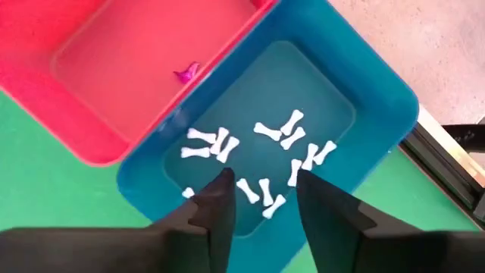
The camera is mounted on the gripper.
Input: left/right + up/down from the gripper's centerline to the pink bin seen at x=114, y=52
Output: 125 millimetres to the left and 50 millimetres up in the gripper's own frame.
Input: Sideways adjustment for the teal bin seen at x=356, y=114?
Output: That's 92 millimetres to the right.
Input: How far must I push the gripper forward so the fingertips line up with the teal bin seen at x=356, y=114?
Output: Roughly 120 millimetres ahead of the tips.
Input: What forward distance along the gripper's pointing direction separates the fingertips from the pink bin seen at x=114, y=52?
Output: About 132 millimetres, forward only.
